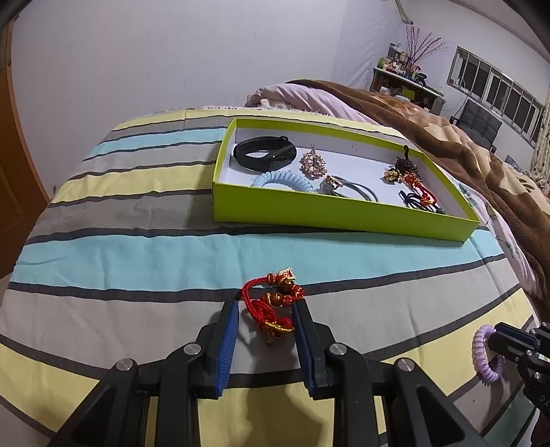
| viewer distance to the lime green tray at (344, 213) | 16.7 cm |
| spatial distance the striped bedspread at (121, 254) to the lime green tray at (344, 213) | 16.8 cm |
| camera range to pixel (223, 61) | 102.7 cm |
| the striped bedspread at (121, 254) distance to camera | 13.6 cm |
